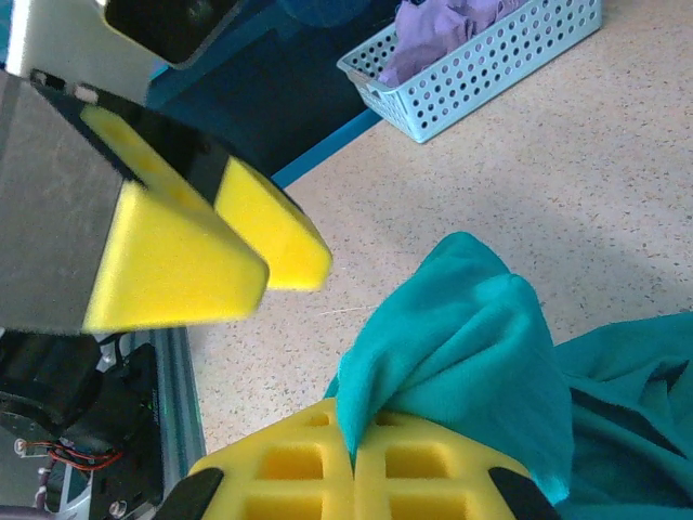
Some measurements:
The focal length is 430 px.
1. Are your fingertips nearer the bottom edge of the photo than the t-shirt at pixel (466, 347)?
Yes.
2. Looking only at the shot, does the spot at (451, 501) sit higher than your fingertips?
No.
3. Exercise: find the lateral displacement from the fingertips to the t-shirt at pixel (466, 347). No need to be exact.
Close to 1 inch right.
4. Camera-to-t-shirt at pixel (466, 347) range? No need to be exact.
4 inches or so.
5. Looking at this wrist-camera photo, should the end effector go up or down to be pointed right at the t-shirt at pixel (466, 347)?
Up, in the image.
